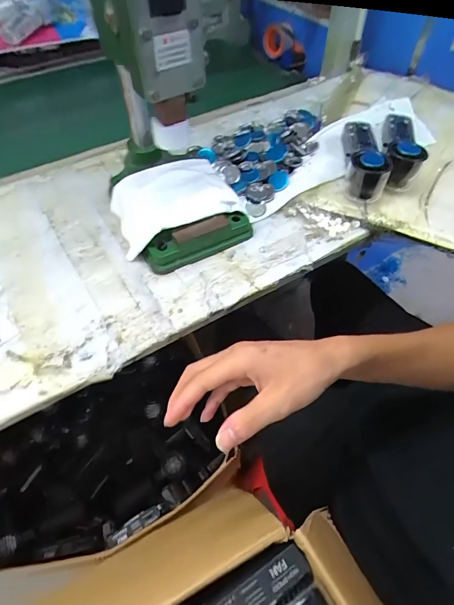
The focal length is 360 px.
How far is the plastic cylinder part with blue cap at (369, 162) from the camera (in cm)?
53.1
